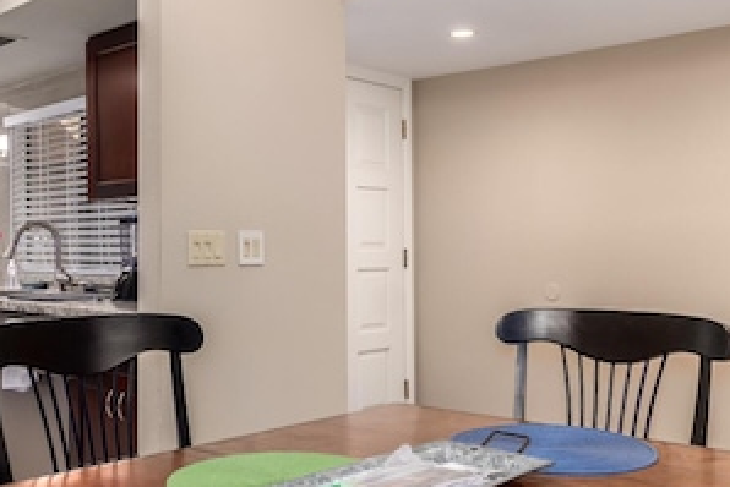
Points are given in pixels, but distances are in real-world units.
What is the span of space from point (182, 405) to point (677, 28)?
9.94ft

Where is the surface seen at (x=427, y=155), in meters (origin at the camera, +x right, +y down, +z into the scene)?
(0.35, -0.51, 4.94)

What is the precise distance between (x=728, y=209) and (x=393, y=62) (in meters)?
1.79

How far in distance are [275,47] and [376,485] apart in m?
2.21

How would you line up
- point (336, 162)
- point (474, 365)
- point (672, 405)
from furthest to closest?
point (474, 365) → point (672, 405) → point (336, 162)

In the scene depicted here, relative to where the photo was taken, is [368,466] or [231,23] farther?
[231,23]

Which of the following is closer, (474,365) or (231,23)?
(231,23)

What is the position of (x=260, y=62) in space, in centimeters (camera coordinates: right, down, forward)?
(-38, -66, 304)

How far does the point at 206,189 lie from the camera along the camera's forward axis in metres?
2.83

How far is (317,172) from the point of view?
3.26 meters

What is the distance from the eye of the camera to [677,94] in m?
4.04

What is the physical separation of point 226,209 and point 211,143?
234mm

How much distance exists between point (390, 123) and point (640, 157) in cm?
140

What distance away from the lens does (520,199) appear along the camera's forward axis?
14.9 ft

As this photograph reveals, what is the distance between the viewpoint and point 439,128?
4891 millimetres

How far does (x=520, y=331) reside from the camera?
2.20m

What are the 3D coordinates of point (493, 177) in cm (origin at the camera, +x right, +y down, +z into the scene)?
(69, -36, 466)

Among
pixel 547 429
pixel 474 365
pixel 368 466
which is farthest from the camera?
pixel 474 365

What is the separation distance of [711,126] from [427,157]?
1.57 meters

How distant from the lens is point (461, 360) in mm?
4795

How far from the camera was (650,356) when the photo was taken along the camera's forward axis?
2072 mm

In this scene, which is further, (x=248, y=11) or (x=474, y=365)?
(x=474, y=365)

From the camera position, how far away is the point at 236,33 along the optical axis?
2947 mm
